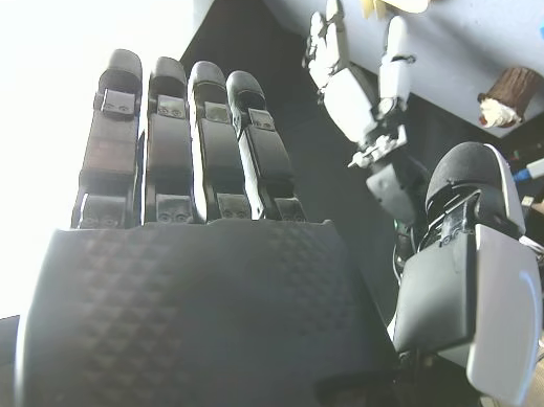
how far away is the surface at (455, 139) from the surface at (433, 139)
Tell me briefly. -> Measured in 3D, the distance from the surface at (433, 139) to the surface at (455, 139) is 5.4 centimeters.
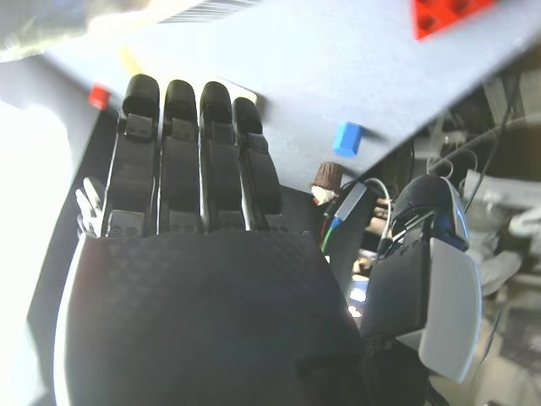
how far away is the surface at (401, 81) from the surface at (348, 13)
Tell me briefly. -> Measured in 3D, the distance from the surface at (348, 13) to the surface at (401, 81) is 8.6 centimeters.
